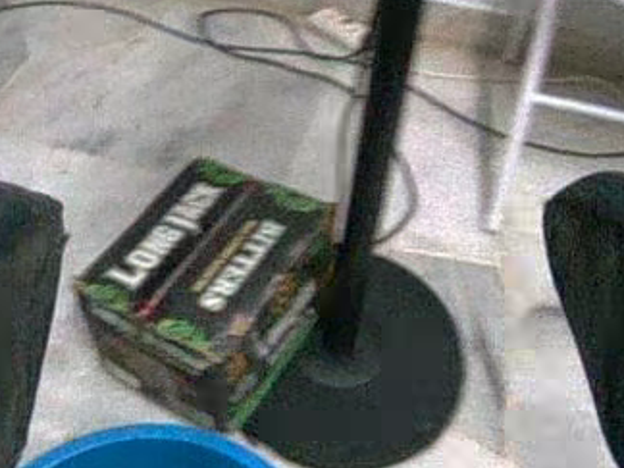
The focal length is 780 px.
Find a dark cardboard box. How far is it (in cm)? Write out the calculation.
Location: (201, 297)
Opposite edges: (135, 386), (281, 188)
Span in pixels = sqrt((281 - 135)^2 + (386 - 188)^2) = 246 px
Real span: about 25.4 cm
Distance from the camera = focal length * real span / span in pixels = 780 * 25.4 / 246 = 80.5 cm
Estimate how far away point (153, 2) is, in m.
1.350
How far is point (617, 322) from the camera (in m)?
0.087
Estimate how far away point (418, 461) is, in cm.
77.8
